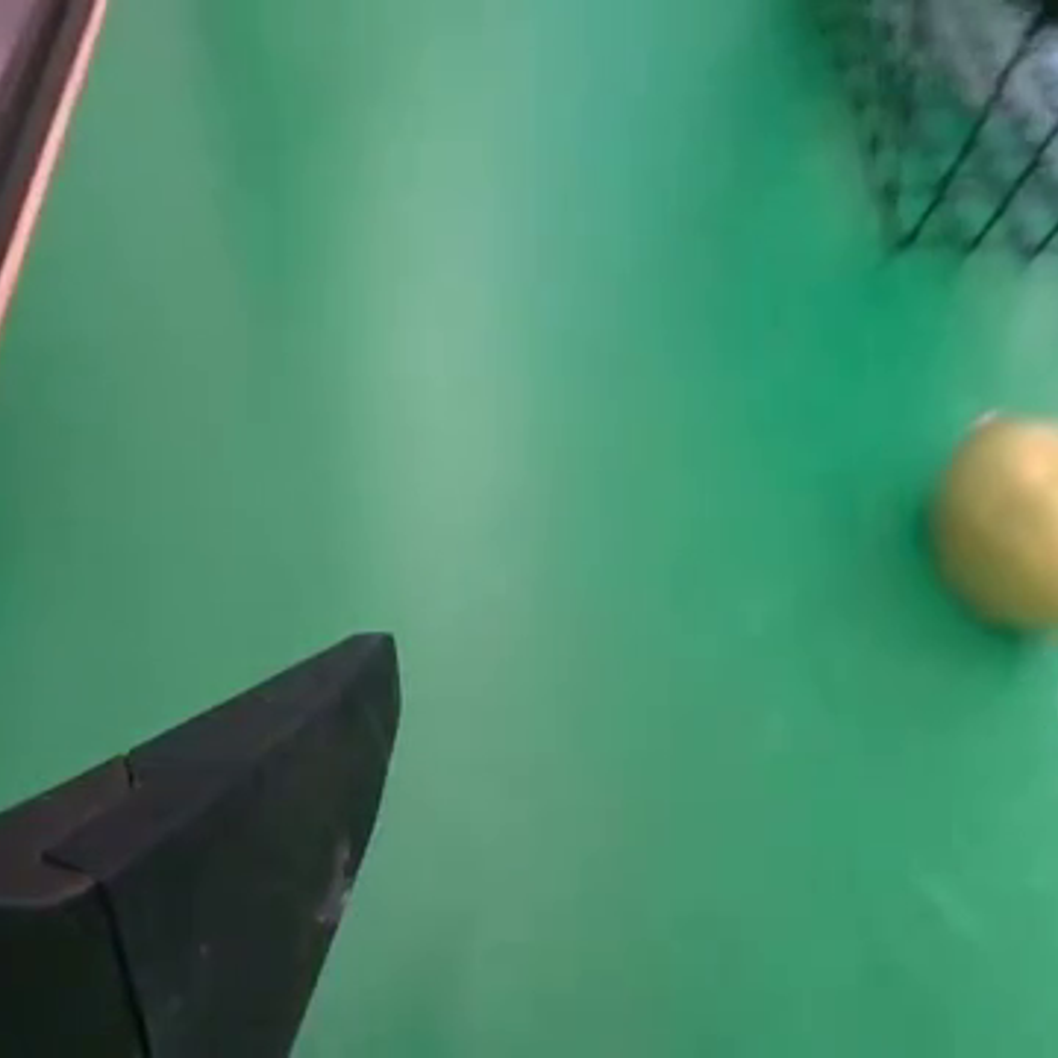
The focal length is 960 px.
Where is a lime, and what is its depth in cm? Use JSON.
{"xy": [1030, 521], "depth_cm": 24.0}
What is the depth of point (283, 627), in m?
0.229
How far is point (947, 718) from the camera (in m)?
0.245
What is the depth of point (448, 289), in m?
0.298
